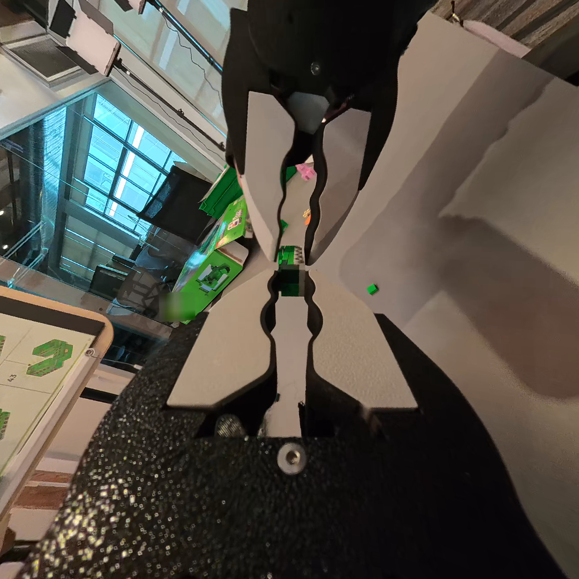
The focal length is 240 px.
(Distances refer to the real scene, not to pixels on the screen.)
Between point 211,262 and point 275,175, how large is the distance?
41.8 centimetres

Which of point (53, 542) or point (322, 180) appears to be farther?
point (322, 180)

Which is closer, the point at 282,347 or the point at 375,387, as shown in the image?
the point at 375,387

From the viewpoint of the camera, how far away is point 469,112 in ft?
0.802

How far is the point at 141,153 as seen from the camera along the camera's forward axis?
4.434 m

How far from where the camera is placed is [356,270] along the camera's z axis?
0.849 ft

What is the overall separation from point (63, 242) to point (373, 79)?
264.66 inches

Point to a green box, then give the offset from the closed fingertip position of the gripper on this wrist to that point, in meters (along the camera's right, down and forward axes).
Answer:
(213,275), offset (-0.173, -0.022, 0.404)

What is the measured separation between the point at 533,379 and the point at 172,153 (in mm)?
5388

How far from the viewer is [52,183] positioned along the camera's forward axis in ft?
13.596

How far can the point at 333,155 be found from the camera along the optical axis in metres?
0.139

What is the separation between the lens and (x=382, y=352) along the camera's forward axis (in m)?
0.079

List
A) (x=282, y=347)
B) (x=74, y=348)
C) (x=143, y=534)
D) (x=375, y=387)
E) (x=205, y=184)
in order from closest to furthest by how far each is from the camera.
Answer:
(x=143, y=534) → (x=375, y=387) → (x=282, y=347) → (x=74, y=348) → (x=205, y=184)

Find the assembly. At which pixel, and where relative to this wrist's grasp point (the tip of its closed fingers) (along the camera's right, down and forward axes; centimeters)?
(289, 283), offset (0.0, 0.6, -1.5)

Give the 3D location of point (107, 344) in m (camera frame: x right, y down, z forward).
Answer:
(-0.318, 0.096, 0.424)

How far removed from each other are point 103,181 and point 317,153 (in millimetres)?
6423

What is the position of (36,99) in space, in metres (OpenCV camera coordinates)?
(-2.670, -2.007, 2.569)

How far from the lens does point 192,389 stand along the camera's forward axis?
0.219 feet

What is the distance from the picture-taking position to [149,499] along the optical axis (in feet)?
0.143
